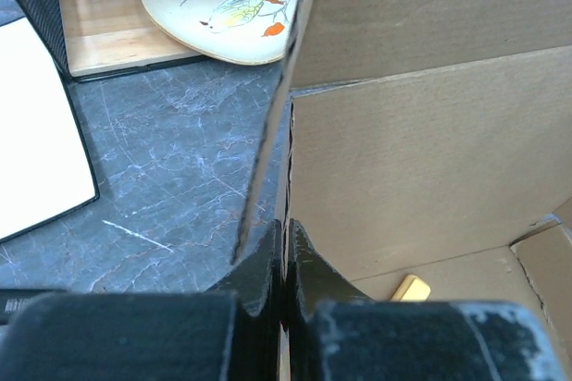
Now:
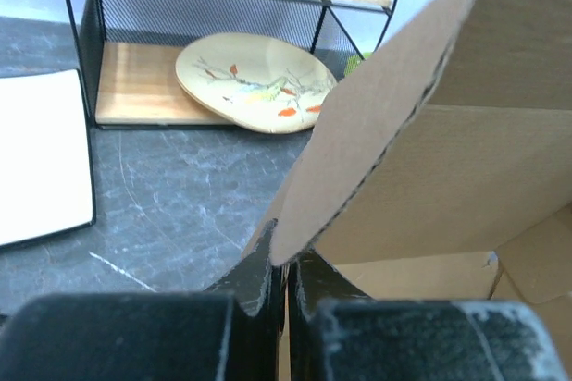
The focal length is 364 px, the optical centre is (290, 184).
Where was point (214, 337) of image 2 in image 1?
on the gripper
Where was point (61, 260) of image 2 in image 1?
[79, 231]
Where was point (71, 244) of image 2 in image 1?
[84, 215]
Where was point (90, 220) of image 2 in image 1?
[94, 195]
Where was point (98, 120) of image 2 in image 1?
[74, 74]
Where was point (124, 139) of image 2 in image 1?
[106, 90]
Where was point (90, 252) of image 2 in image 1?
[103, 220]
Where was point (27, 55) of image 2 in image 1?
out of view
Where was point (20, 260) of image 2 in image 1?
[44, 237]
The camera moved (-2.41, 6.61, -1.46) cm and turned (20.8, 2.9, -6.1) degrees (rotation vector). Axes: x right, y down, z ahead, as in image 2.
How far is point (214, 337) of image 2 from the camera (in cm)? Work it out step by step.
Match in image 1: it moves with the camera, so can't triangulate
Depth by eye ~ 3.2 cm
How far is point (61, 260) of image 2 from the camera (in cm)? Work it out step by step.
Match in image 1: (79, 231)
Lens distortion: small
Corrected for the turn = (79, 231) rotated by (-20.8, -2.9, 6.1) degrees = (15, 354)
Disparity in y = 354 - 260 = 94 px
Pixels from centre = 354 - 184 = 170 px
Depth = (focal length * move down - pixels from centre * move ahead) / disparity = (364 * 6.61 - 170 * (-1.46)) / 94 = (2406.04 - (-248.2)) / 94 = 2654.24 / 94 = 28.2 cm
